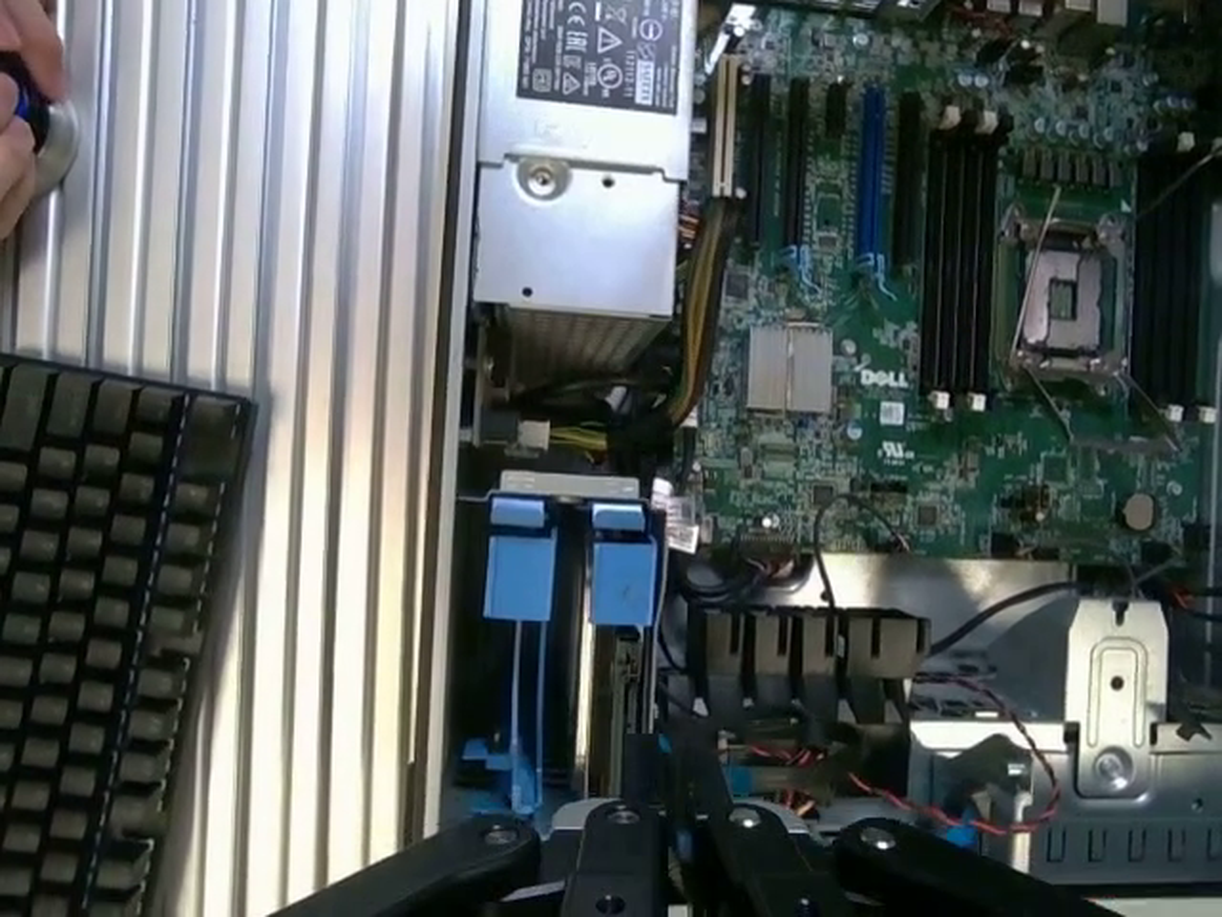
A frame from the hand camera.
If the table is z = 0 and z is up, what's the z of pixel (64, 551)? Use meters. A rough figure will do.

0.03 m

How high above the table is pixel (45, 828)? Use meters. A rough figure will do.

0.04 m

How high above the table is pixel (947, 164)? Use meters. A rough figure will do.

0.03 m

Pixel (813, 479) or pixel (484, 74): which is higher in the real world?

Pixel (484, 74)

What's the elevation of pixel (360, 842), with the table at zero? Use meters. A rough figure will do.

0.00 m

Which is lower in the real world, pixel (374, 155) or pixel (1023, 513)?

Pixel (374, 155)

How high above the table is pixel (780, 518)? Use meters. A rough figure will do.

0.03 m

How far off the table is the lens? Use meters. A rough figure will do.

0.40 m

